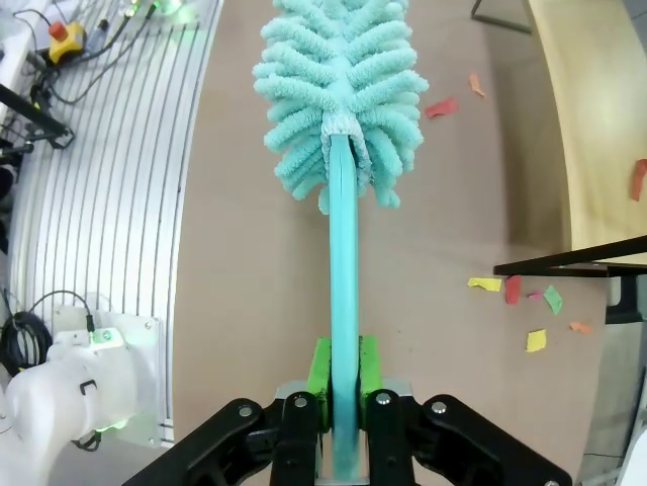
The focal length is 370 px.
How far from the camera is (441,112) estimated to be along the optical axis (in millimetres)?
442

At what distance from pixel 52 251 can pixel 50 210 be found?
0.086 meters

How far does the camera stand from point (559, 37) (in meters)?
0.283

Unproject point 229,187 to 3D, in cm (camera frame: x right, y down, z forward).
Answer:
(-11.5, -7.9, 44.0)

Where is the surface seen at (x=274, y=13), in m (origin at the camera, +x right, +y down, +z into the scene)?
(-0.072, -0.356, 0.465)

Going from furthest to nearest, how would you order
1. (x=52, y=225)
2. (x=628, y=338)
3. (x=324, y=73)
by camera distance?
(x=628, y=338), (x=52, y=225), (x=324, y=73)

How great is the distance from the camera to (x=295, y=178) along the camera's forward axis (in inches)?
6.01

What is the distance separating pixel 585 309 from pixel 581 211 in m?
0.233

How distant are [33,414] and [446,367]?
0.501m

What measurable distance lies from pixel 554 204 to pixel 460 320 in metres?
0.212

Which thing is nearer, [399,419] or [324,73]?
[399,419]

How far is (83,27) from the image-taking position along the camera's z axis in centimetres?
60.9

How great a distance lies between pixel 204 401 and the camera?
1.357 ft

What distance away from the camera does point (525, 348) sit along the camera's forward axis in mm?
411

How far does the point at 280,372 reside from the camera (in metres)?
0.416

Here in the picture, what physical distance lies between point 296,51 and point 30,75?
2.956ft

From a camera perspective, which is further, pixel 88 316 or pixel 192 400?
pixel 88 316

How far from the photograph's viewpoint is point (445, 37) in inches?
17.94

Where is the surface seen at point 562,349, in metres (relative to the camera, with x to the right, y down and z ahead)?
(0.327, 0.134, 0.409)

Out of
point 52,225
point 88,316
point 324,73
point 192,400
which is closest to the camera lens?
point 324,73

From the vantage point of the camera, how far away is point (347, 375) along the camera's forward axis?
119 millimetres

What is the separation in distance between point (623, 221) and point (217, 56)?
0.542 meters

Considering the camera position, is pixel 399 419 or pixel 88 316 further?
pixel 88 316
